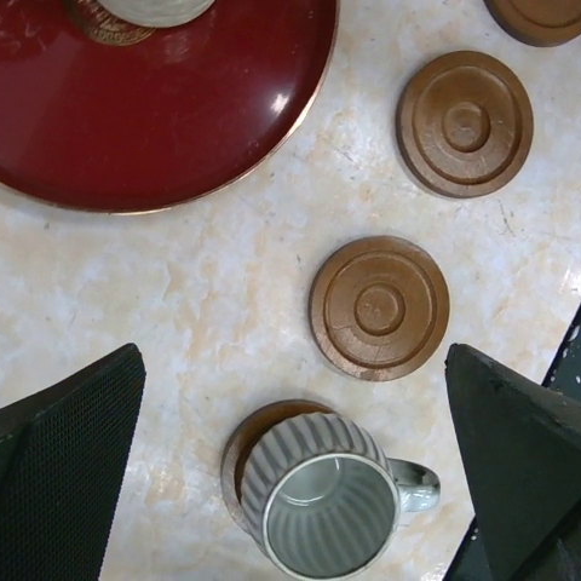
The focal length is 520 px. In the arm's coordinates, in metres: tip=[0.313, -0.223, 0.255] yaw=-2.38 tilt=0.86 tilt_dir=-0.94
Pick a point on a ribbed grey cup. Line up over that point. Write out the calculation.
Ribbed grey cup: pixel (331, 508)
Going straight down, the gripper lands at: (248, 310)
Gap right in the picture ≈ 0.059 m
Gap up in the picture ≈ -0.146 m
Picture right, in the arm's axes = (cos(yaw), sin(yaw)) = (cos(-2.38), sin(-2.38)) = (-0.724, -0.690)
Picture up, in the arm's axes = (-sin(yaw), cos(yaw)) = (0.690, -0.724)
Move = gap right · picture right + gap up · picture up = 0.059 · (-0.724, -0.690) + (-0.146) · (0.690, -0.724) = (-0.143, 0.065) m
Goal = tip + move = (0.313, -0.223) + (-0.143, 0.065) = (0.170, -0.158) m
Length of the move = √((-0.143)² + 0.065²) = 0.157 m
Lined up to begin with (within 0.02 m)? 0.157 ≥ 0.02, so no
